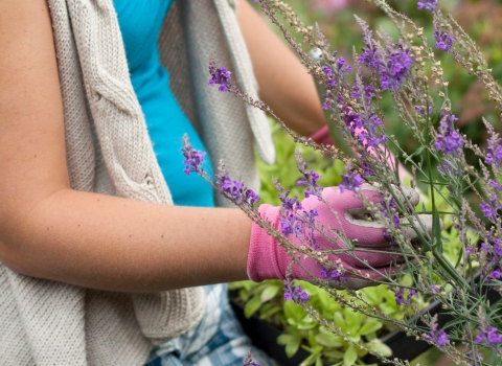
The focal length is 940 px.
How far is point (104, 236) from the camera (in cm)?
111.7
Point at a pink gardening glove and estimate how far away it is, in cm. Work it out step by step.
Location: (332, 224)
Endpoints: (248, 255), (430, 226)
Apparent size = √((430 - 248)² + (255 - 226)²) = 184 px
Actual size ≈ 20.4 cm
Depth = focal length · actual size / apparent size = 940 · 20.4 / 184 = 104.2 cm
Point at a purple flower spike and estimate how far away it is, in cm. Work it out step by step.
Location: (235, 189)
Endpoints: (217, 174), (253, 205)
Apparent size = √((253 - 217)² + (205 - 174)²) = 48 px
Actual size ≈ 4.9 cm
Depth = focal length · actual size / apparent size = 940 · 4.9 / 48 = 96.0 cm
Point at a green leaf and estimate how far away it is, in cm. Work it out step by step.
Location: (436, 228)
Endpoints: (434, 206), (440, 252)
Apparent size = √((440 - 434)² + (252 - 206)²) = 46 px
Actual size ≈ 4.6 cm
Depth = focal length · actual size / apparent size = 940 · 4.6 / 46 = 94.0 cm
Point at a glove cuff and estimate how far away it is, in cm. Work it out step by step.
Location: (266, 249)
Endpoints: (266, 204), (266, 278)
Apparent size = 278 - 204 = 74 px
Actual size ≈ 8.7 cm
Depth = focal length · actual size / apparent size = 940 · 8.7 / 74 = 110.5 cm
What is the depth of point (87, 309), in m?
1.297
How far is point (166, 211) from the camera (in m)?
1.138
